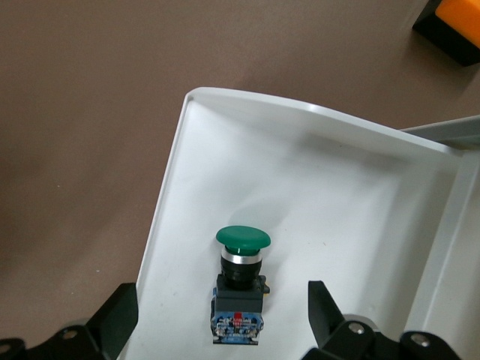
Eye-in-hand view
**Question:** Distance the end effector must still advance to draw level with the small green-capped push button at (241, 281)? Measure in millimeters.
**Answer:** 37 millimeters

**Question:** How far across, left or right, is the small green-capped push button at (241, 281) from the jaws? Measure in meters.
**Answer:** Right: 0.011 meters

